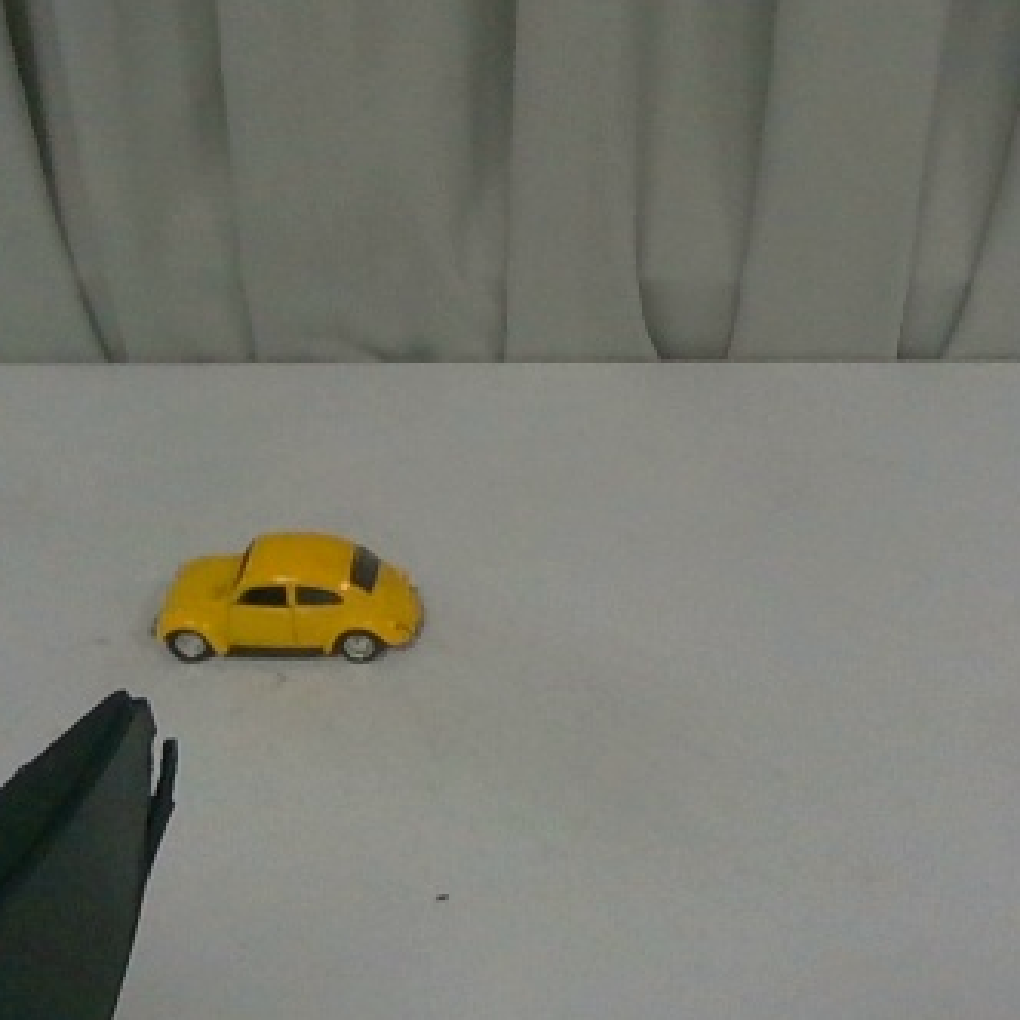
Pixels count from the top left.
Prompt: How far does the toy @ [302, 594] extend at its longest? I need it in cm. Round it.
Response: 10 centimeters.

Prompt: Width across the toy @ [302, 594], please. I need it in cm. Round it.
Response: 5 centimeters.

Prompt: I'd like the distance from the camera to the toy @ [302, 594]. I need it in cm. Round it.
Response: 46 centimeters.

